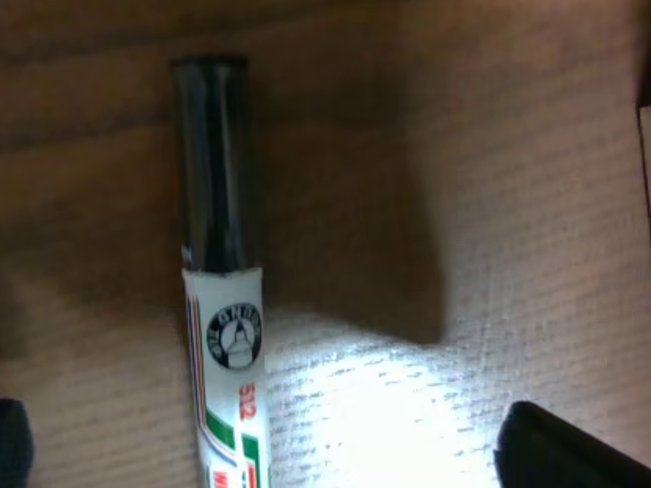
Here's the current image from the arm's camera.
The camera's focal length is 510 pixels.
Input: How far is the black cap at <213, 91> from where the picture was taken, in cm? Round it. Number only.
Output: 9
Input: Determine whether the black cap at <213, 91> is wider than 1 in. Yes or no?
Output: No
